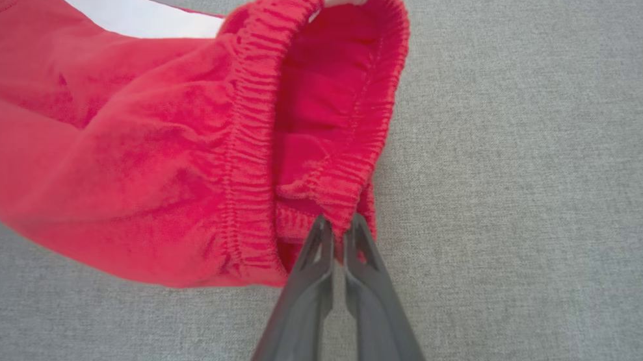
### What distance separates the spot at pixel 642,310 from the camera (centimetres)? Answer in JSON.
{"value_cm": 11.8}

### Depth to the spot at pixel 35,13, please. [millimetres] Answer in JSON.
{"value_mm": 221}

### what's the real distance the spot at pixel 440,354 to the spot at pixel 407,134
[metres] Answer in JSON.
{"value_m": 0.103}

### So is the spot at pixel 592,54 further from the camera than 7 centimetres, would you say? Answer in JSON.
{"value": true}

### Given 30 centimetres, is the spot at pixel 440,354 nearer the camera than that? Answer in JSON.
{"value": true}

